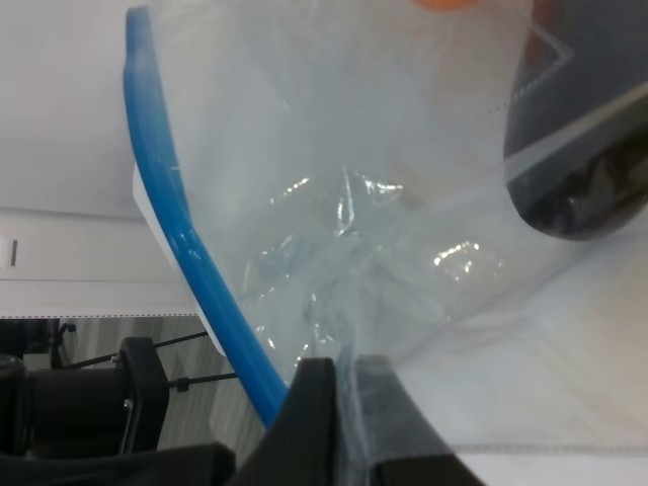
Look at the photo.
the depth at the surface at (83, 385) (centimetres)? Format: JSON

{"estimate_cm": 61.0}

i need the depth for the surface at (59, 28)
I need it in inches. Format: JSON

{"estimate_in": 32.5}

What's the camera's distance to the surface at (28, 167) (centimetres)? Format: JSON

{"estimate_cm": 91.4}

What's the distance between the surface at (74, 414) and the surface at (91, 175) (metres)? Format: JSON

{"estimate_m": 0.467}

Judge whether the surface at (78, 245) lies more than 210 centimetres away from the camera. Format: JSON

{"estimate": false}

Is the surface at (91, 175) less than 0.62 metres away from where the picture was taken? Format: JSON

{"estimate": false}

